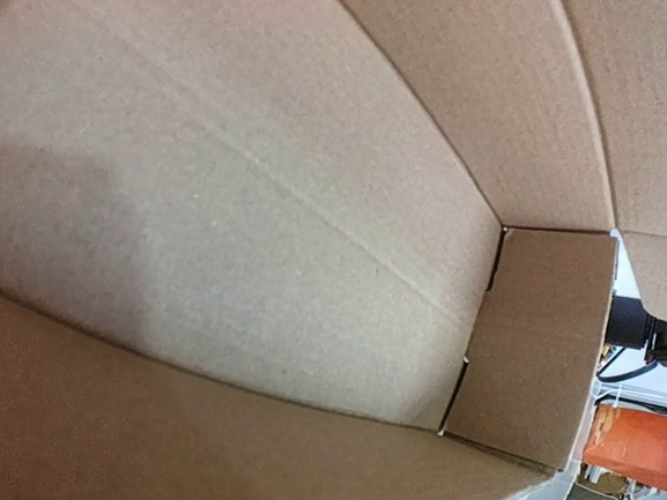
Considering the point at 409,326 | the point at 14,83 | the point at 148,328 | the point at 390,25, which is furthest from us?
the point at 409,326

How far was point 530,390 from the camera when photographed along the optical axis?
0.121 meters

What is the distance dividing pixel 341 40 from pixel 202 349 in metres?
0.077

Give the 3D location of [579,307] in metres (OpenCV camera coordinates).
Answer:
(0.089, 0.021, 0.123)

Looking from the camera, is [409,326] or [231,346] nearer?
[231,346]

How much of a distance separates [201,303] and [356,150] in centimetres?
5.1

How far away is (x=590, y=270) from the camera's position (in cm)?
12.5

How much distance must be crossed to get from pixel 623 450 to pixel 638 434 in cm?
4.5

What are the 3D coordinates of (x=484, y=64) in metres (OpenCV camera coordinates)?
(0.037, -0.045, 0.084)

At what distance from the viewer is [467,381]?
136 mm

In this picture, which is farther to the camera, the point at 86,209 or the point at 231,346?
the point at 231,346

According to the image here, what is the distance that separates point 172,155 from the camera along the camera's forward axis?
0.209 feet

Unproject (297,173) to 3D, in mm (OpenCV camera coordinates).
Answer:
(-8, -16, 83)

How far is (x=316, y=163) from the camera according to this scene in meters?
0.086

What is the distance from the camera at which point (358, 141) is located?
0.094 metres

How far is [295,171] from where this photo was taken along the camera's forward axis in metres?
0.082

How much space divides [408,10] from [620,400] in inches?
31.61

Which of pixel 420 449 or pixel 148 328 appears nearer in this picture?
pixel 148 328

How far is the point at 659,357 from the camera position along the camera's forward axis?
325 millimetres

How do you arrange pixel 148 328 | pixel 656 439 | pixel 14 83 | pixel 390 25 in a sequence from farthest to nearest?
1. pixel 656 439
2. pixel 390 25
3. pixel 148 328
4. pixel 14 83

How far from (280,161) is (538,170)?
0.083 meters

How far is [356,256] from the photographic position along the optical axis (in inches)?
3.83

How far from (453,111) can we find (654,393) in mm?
762
